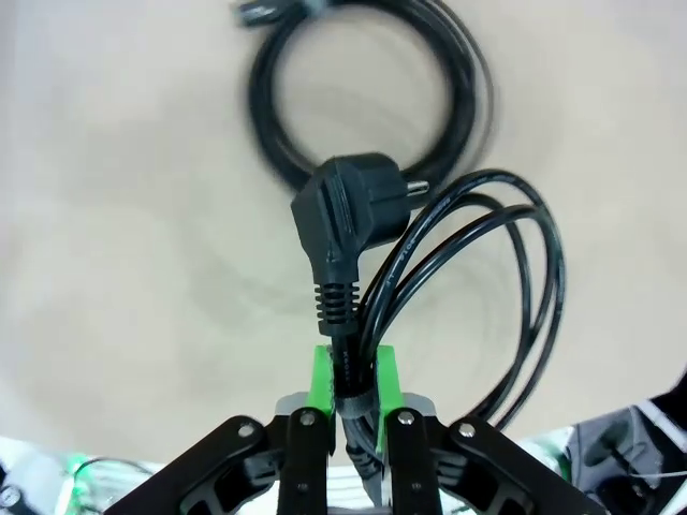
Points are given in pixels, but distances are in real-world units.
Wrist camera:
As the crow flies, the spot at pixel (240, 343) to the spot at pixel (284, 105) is 16.9 cm.
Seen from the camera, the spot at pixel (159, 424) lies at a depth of 29.2 cm.
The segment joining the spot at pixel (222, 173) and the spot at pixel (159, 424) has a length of 22.4 cm.
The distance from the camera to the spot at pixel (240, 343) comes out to 27.4 cm.
